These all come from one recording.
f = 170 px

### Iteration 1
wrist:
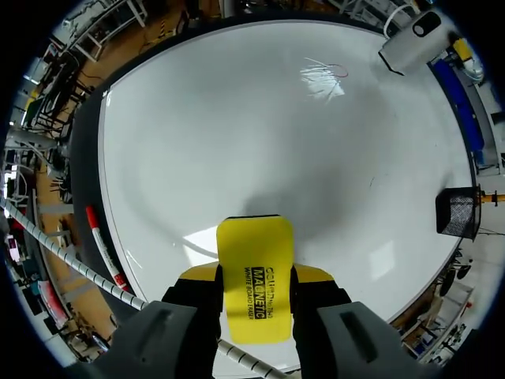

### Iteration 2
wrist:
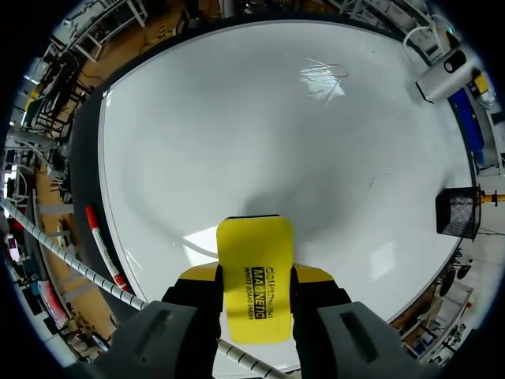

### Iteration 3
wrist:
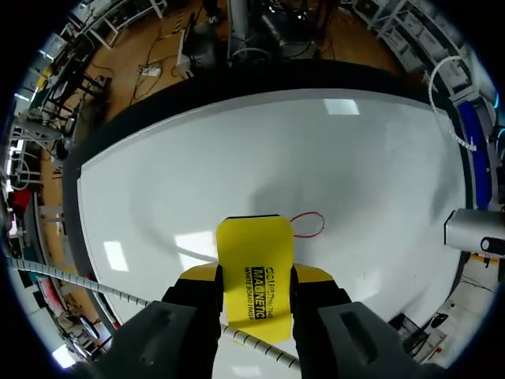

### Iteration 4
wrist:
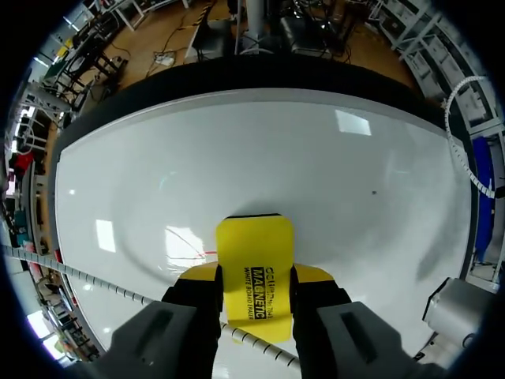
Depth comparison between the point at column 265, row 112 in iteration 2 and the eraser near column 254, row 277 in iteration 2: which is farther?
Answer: Measured from the camera, the farther of the point at column 265, row 112 in iteration 2 and the eraser near column 254, row 277 in iteration 2 is the point at column 265, row 112 in iteration 2.
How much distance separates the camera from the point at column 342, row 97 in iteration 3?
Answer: The point at column 342, row 97 in iteration 3 appears at a camera distance of 6.7 inches.
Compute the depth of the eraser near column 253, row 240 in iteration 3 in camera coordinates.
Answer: In camera coordinates, the eraser near column 253, row 240 in iteration 3 has a depth of 3.8 inches.
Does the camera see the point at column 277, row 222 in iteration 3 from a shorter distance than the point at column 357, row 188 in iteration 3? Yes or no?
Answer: Yes.
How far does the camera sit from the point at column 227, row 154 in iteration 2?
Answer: As far as I can tell, the point at column 227, row 154 in iteration 2 is 6.6 inches from the camera.
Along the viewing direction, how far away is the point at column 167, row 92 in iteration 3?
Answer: The point at column 167, row 92 in iteration 3 lies at roughly 7.0 inches from the camera.
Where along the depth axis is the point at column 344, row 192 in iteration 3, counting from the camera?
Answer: Measured from the camera, the point at column 344, row 192 in iteration 3 is 6.6 inches away.
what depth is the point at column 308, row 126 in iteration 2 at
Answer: From the lens, the point at column 308, row 126 in iteration 2 is about 6.6 inches away.
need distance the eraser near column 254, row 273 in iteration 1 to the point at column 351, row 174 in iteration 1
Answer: The vector from the eraser near column 254, row 273 in iteration 1 to the point at column 351, row 174 in iteration 1 has a length of 5.8 inches.
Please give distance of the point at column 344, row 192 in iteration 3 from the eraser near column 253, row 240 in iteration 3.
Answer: The eraser near column 253, row 240 in iteration 3 lies at a distance from the point at column 344, row 192 in iteration 3 of about 5.0 inches.
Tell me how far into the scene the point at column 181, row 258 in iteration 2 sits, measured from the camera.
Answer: Measured from the camera, the point at column 181, row 258 in iteration 2 is 6.4 inches away.
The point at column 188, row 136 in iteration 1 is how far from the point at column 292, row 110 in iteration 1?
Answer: distance from the point at column 292, row 110 in iteration 1 to the point at column 188, row 136 in iteration 1 is roughly 4.7 inches
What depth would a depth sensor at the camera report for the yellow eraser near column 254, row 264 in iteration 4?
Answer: The photo places the yellow eraser near column 254, row 264 in iteration 4 at a depth of 3.6 inches.
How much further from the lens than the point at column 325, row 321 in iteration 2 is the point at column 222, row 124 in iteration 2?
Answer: Relative to the point at column 325, row 321 in iteration 2, the point at column 222, row 124 in iteration 2 is further back by 4.9 inches.
